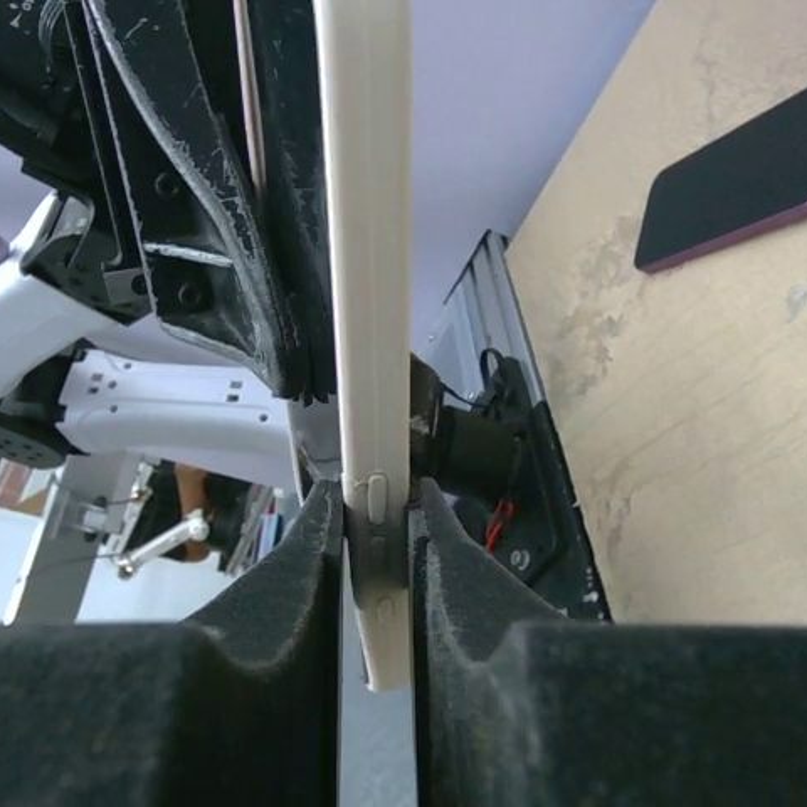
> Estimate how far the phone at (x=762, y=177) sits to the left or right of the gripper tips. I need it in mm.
195 mm to the right
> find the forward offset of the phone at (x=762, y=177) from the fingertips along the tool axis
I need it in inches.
Approx. 9.7 in
